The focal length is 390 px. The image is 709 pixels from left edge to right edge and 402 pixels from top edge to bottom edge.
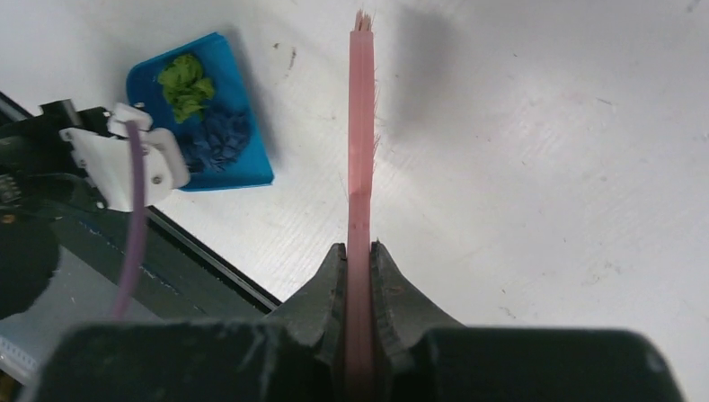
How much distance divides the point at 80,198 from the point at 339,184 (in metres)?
0.196

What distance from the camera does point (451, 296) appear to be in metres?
0.360

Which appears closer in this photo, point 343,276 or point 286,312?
point 286,312

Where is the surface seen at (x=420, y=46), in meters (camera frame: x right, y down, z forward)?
(0.047, -0.111, 0.275)

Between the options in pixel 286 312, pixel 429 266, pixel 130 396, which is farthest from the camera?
pixel 429 266

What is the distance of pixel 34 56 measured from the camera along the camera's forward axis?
15.20 inches

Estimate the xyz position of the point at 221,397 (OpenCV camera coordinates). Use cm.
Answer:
(-1.0, 1.5, 3.0)

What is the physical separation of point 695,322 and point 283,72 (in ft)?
1.272

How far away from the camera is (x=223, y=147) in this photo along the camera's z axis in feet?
1.142

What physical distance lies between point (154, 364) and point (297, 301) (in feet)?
0.184

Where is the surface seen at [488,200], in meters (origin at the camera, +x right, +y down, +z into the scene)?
(0.107, -0.001, 0.310)

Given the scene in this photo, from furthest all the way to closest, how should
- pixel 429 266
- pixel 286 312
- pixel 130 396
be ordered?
pixel 429 266, pixel 286 312, pixel 130 396

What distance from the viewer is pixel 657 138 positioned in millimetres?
255

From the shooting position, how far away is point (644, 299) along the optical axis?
307 millimetres

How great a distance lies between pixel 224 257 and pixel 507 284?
0.958ft

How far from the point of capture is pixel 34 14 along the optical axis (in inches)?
14.35

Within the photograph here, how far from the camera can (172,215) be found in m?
0.422

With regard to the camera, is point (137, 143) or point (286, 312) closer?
point (286, 312)

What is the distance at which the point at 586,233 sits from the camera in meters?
0.298

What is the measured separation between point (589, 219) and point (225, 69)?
1.038ft

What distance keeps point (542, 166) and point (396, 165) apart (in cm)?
11.1

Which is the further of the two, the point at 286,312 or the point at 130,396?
the point at 286,312

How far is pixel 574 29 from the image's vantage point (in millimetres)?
243
